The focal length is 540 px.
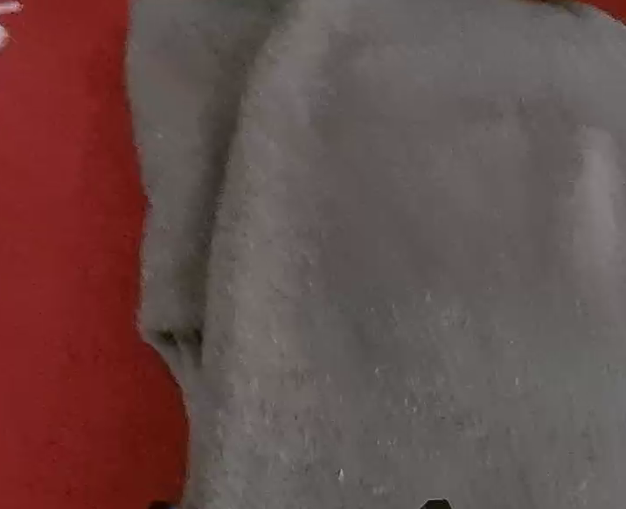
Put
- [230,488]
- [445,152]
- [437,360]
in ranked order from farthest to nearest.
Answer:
[445,152], [437,360], [230,488]

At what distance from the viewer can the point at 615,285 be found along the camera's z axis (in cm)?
19.2

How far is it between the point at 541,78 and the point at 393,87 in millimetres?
83

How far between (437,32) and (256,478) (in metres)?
0.199

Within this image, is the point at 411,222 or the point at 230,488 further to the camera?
the point at 411,222

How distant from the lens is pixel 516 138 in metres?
0.208

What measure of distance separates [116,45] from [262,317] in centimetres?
13.9

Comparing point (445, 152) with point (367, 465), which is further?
point (445, 152)

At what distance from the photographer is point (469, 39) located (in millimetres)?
230

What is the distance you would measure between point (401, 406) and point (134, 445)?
3.19 inches

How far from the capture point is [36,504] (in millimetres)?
133

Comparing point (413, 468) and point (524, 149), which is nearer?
point (413, 468)

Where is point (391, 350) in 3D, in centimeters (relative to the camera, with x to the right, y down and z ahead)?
(2.4, 2.9, 16.1)

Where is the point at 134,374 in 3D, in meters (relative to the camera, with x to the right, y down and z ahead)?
(-0.054, 0.035, 0.154)

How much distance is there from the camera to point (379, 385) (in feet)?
0.512

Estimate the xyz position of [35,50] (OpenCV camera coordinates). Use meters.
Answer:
(-0.118, -0.096, 0.204)

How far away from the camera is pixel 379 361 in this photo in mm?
159

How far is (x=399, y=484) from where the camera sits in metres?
0.145

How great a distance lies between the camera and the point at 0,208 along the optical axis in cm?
17.1

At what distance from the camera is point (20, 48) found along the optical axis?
0.669 ft

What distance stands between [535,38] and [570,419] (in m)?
0.183

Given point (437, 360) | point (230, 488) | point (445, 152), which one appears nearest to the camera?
point (230, 488)

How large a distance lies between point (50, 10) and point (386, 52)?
5.97 inches
